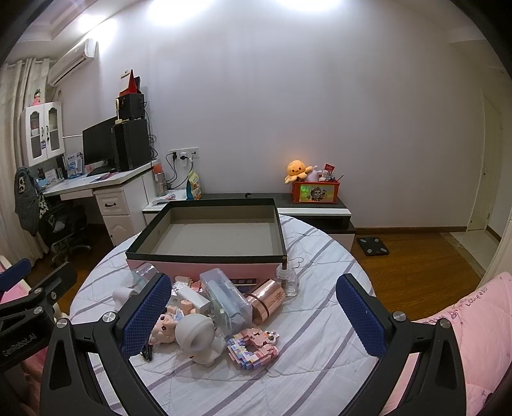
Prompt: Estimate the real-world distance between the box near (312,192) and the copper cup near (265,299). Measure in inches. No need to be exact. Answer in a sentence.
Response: The box near (312,192) and the copper cup near (265,299) sit about 47in from each other.

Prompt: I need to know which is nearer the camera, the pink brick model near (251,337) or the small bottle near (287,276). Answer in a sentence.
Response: Comparing how far the pink brick model near (251,337) and the small bottle near (287,276) are from the camera, the nearer is the pink brick model.

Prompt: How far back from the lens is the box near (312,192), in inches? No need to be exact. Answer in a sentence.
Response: In this image, the depth of the box near (312,192) is roughly 53in.

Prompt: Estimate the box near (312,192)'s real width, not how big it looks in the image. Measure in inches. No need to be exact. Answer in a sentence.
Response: From the image, the width of the box near (312,192) is estimated at 6in.

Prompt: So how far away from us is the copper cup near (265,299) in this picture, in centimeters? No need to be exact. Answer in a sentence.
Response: The copper cup near (265,299) appears at a camera distance of 24cm.

